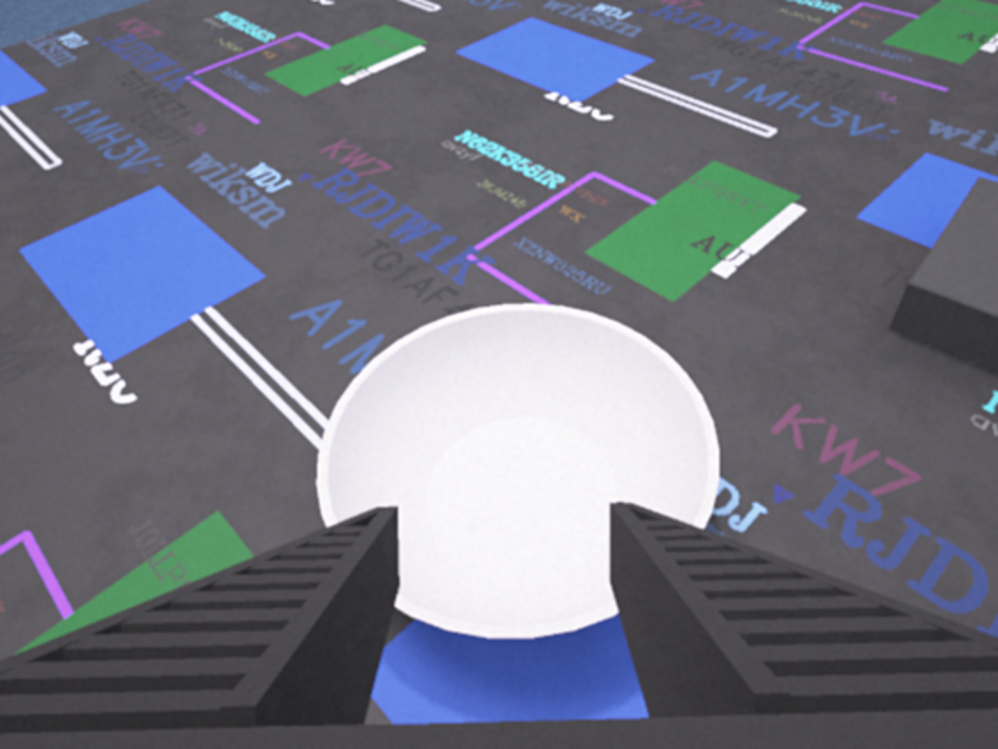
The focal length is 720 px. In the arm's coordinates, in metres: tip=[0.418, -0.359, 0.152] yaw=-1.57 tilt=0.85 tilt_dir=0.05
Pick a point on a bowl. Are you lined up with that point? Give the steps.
Bowl: pixel (517, 461)
Where the gripper would land if lowered vertically: (526, 708)
Gap right in the image: about 0.000 m
Gap up in the image: about 0.081 m
Image right, in the arm's axes = (cos(yaw), sin(yaw)) = (cos(-1.57), sin(-1.57)) = (0.001, -1.000)
Image up, in the arm's axes = (-sin(yaw), cos(yaw)) = (1.000, 0.001)
Move = gap right * image right + gap up * image up = 0.000 * (0.001, -1.000) + 0.081 * (1.000, 0.001) = (0.081, 0.000) m
Goal = tip + move = (0.418, -0.359) + (0.081, 0.000) = (0.499, -0.359) m
Distance to move = sqrt(0.081^2 + 0.000^2) = 0.081 m
Lined up (within 0.02 m)? 0.081 >= 0.02, so no
